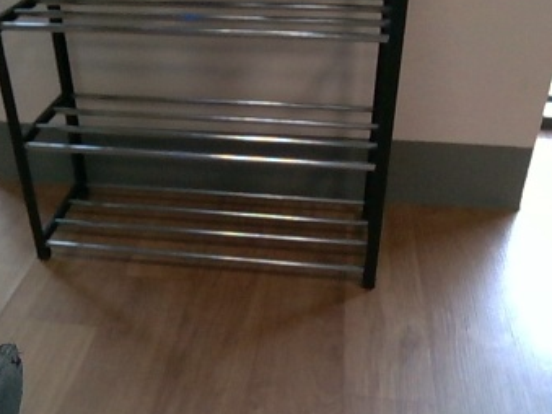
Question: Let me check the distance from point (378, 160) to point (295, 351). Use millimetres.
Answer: 281 millimetres.

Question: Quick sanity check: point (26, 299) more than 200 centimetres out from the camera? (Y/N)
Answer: N.

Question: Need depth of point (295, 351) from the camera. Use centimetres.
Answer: 83.3 centimetres.

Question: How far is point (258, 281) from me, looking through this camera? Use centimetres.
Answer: 95.4 centimetres.

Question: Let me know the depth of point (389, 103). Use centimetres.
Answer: 85.1 centimetres.

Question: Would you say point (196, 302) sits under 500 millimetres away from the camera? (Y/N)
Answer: N.

